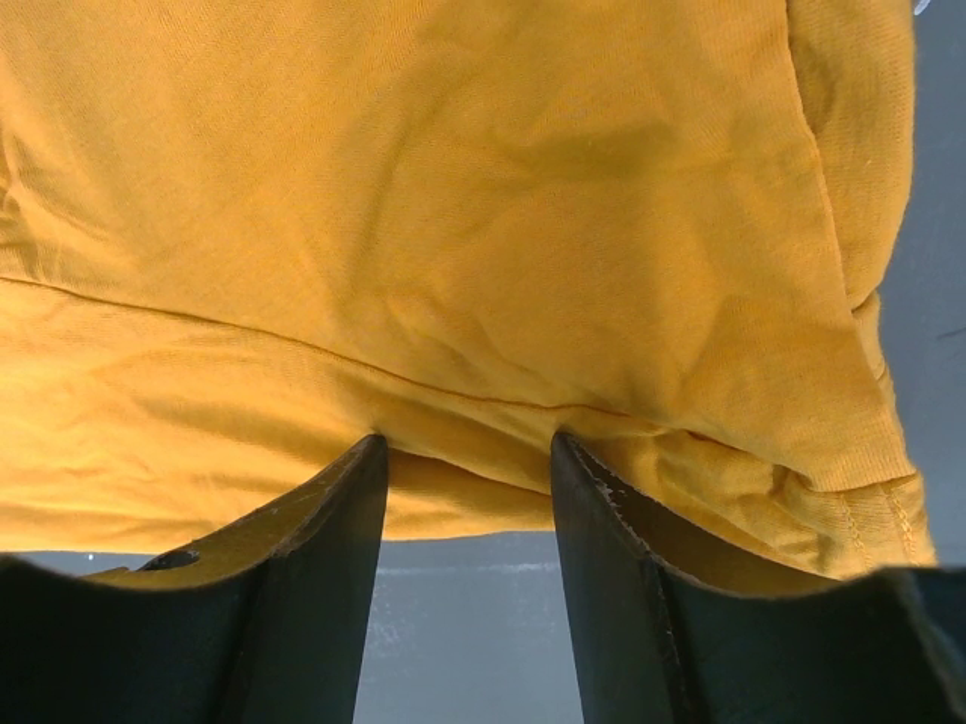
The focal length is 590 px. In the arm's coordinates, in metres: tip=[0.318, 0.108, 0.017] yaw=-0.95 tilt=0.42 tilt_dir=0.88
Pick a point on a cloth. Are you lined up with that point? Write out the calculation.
Cloth: pixel (461, 230)
Going straight down, the gripper lands at: (468, 447)
Gap right in the picture ≈ -0.001 m
Gap up in the picture ≈ 0.056 m
Picture right, in the arm's axes = (cos(yaw), sin(yaw)) = (cos(-0.95), sin(-0.95)) = (0.582, -0.813)
Picture up, in the arm's axes = (-sin(yaw), cos(yaw)) = (0.813, 0.582)
Move = gap right × picture right + gap up × picture up = -0.001 × (0.582, -0.813) + 0.056 × (0.813, 0.582) = (0.045, 0.033) m
Target = tip + move = (0.318, 0.108) + (0.045, 0.033) = (0.363, 0.141) m
Length of the move = √(0.045² + 0.033²) = 0.056 m
Lined up (within 0.02 m)? 0.056 ≥ 0.02, so no
